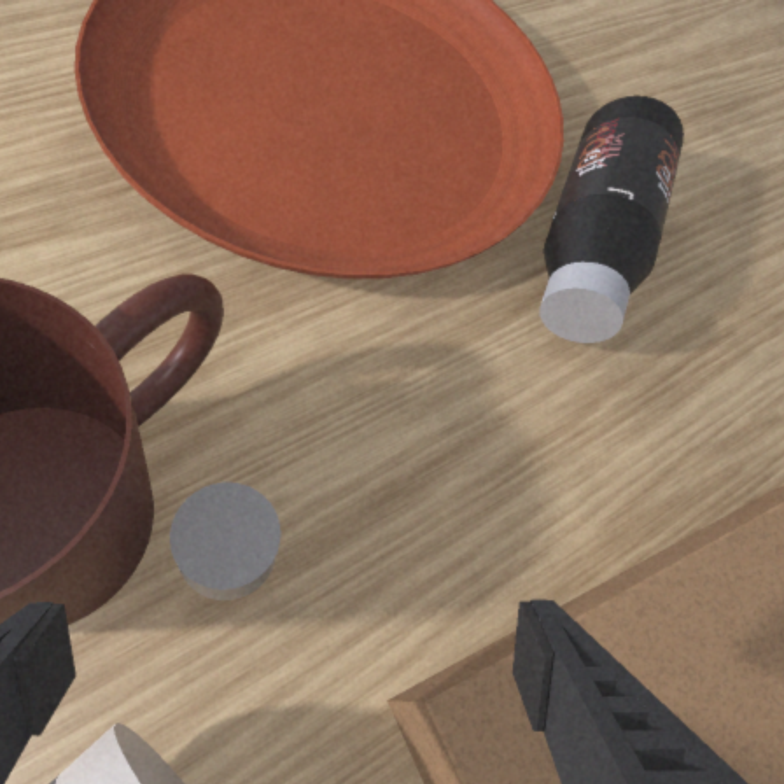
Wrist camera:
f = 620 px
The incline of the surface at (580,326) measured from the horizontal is 90 degrees.
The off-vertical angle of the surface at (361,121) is 90 degrees.
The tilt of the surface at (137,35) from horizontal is 24 degrees.
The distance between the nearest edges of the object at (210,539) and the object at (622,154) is 13 cm.
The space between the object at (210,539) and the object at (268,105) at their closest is 8 cm.
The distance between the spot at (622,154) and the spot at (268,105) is 15 cm.
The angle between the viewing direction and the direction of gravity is 29 degrees.
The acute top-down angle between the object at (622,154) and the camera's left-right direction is 69 degrees.
